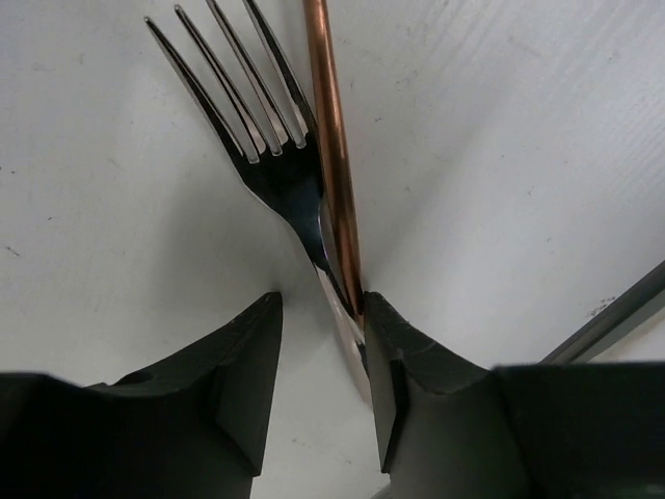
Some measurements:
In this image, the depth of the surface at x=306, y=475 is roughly 24 centimeters.
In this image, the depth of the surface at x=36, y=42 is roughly 9 centimeters.
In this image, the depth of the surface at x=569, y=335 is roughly 18 centimeters.
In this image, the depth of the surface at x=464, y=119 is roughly 11 centimeters.
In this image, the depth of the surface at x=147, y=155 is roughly 11 centimeters.
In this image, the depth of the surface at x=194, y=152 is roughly 11 centimeters.
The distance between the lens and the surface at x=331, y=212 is 12 centimeters.
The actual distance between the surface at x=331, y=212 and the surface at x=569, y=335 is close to 13 centimeters.
